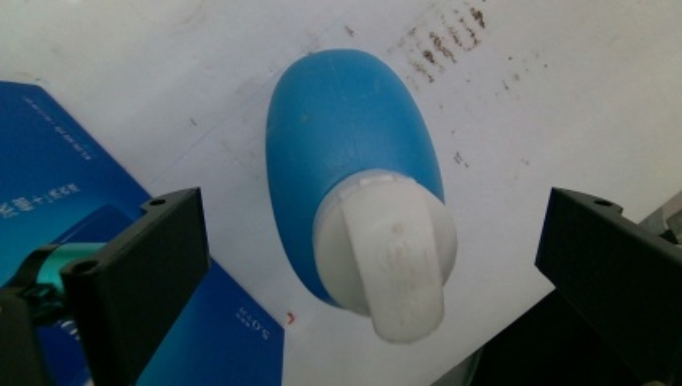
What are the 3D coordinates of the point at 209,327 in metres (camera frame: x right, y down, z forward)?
(-0.076, 0.080, 0.204)

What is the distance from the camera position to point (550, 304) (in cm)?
36.9

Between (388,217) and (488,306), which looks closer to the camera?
(388,217)

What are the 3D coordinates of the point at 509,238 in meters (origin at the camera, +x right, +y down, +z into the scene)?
(0.147, 0.041, 0.301)

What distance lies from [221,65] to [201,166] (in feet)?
0.236

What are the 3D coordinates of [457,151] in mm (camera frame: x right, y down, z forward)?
(94, -32, 276)

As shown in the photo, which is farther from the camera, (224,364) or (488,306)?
(488,306)

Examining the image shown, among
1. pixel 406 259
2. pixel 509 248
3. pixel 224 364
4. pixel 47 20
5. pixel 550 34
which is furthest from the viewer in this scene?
pixel 509 248

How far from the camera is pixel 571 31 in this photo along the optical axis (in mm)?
269

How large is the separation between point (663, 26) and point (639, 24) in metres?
0.022

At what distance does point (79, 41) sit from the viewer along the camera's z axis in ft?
0.727

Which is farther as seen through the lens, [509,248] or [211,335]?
[509,248]

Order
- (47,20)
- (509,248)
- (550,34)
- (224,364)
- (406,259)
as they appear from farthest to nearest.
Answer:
(509,248)
(550,34)
(47,20)
(224,364)
(406,259)

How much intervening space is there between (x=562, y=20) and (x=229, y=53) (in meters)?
0.251

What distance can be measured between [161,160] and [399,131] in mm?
207

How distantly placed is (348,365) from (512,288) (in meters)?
0.163

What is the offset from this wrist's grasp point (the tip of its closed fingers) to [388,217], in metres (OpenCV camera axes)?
(-0.001, -0.001, -0.040)

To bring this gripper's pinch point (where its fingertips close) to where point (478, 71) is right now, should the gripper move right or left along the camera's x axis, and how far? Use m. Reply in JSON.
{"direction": "right", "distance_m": 0.095}

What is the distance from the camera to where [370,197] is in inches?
2.98

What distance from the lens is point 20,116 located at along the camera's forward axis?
0.185m

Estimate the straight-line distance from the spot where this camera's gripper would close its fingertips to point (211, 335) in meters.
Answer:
0.143

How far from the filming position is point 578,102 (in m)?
0.282

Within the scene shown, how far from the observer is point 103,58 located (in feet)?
0.741

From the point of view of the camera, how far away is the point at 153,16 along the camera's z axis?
8.85 inches

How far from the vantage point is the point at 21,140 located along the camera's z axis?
0.174 meters

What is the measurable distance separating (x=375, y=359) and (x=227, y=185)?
0.198m

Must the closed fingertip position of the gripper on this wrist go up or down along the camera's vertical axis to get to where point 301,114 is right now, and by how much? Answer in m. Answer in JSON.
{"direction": "up", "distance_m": 0.028}
